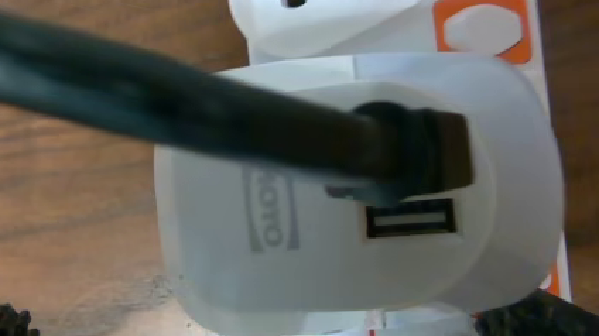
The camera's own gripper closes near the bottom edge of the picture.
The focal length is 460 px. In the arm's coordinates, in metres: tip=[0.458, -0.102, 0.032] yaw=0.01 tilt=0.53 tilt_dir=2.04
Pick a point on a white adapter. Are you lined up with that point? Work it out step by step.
White adapter: at (288, 259)
Spot straight below the gripper: (235, 332)
Error right in the image ≈ 0.014 m
Error up in the image ≈ 0.019 m
Image right, in the arm's axes = (cos(yaw), sin(yaw)) = (cos(0.01), sin(0.01)) = (1.000, 0.010)
Image up, in the arm's axes = (-sin(yaw), cos(yaw)) = (-0.010, 1.000)
Move = error right × image right + error up × image up = 0.014 × (1.000, 0.010) + 0.019 × (-0.010, 1.000) = (0.014, 0.019) m
Target = tip + move = (0.458, -0.102) + (0.014, 0.019) = (0.472, -0.083) m
Distance to move = √(0.014² + 0.019²) = 0.024 m
Lined up (within 0.02 m)? 0.024 ≥ 0.02, so no
